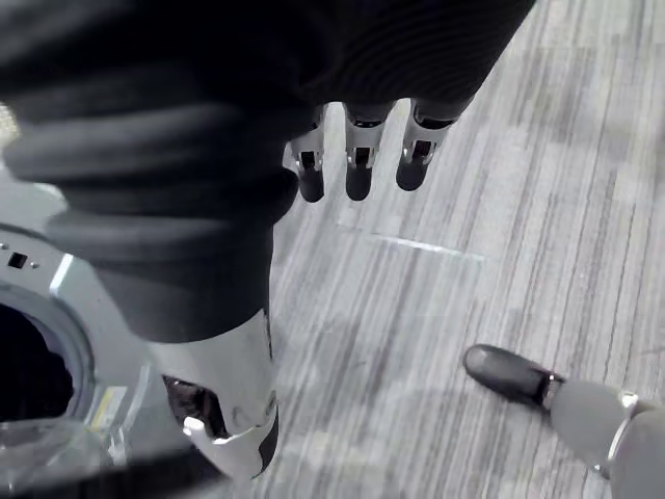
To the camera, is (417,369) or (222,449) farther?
(417,369)

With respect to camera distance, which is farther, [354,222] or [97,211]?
[354,222]

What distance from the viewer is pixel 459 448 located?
50.6 cm

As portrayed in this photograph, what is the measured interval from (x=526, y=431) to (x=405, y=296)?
0.915ft

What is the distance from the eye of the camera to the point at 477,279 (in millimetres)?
577

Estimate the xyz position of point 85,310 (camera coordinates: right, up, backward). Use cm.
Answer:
(-32.3, -6.8, -42.8)

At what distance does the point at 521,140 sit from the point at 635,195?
21.2cm

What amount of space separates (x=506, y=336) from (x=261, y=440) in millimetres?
570

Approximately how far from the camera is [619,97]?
58.3 cm

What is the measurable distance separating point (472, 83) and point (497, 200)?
0.619 metres

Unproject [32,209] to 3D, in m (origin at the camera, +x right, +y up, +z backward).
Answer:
(-0.332, 0.058, -0.358)

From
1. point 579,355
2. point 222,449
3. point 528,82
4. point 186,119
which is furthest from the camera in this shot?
point 528,82

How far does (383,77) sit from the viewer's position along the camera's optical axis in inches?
2.46

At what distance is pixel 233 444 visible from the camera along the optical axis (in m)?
0.065

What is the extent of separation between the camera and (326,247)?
2.362ft

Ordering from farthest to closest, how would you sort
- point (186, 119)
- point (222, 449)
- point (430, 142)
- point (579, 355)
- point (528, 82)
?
point (528, 82)
point (579, 355)
point (430, 142)
point (222, 449)
point (186, 119)

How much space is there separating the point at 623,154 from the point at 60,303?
35.90 inches

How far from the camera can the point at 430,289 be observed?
23.72 inches

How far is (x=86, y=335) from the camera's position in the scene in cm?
43.5

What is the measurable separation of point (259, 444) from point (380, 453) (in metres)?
0.572

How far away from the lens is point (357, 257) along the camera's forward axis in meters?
0.682

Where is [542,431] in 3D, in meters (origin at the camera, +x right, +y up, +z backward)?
(0.332, -0.260, -0.474)
